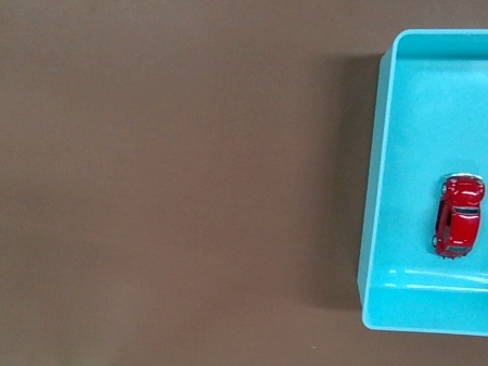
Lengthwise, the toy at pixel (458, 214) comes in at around 10.4 cm.
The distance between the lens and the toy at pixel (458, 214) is 50.3 cm.
